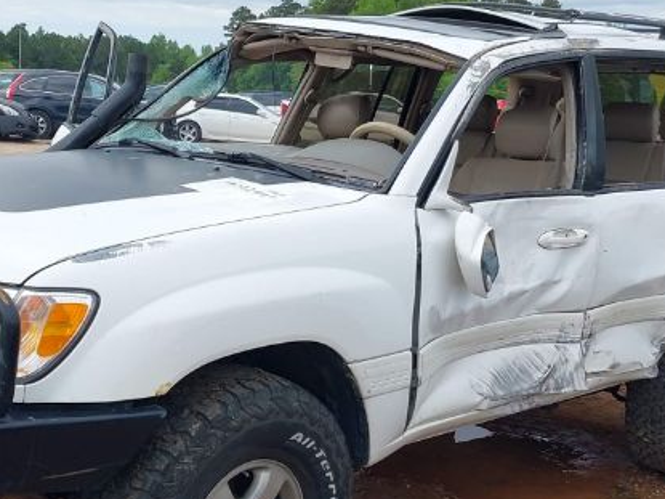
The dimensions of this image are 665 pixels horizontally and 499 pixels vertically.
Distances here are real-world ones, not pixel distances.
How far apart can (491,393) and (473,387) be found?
114 millimetres

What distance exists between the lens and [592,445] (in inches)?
227

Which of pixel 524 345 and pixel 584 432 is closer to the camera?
pixel 524 345

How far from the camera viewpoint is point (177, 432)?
286cm

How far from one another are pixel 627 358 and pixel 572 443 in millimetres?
1274

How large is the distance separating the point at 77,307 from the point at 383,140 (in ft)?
6.71

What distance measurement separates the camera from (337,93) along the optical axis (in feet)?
16.9

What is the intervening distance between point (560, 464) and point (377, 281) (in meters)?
2.45

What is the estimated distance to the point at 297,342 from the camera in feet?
10.6

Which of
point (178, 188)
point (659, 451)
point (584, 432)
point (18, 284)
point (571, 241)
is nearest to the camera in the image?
point (18, 284)

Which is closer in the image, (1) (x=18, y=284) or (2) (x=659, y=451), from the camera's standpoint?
(1) (x=18, y=284)

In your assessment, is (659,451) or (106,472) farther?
(659,451)

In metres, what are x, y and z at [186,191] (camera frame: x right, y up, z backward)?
(-0.46, 0.18, -3.42)

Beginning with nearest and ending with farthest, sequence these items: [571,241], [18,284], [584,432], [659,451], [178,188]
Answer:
[18,284]
[178,188]
[571,241]
[659,451]
[584,432]

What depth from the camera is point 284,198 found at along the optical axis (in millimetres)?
3412

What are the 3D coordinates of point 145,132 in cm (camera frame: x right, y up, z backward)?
(-77, 48, -446)

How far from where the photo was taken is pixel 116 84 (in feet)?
15.2

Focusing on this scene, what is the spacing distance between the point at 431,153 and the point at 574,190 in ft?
2.68

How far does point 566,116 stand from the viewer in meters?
4.46

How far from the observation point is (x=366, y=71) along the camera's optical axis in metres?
5.06

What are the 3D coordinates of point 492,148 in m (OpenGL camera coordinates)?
(0.66, 0.42, -4.68)

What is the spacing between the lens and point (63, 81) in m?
26.4

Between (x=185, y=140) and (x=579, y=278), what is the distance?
5.30ft
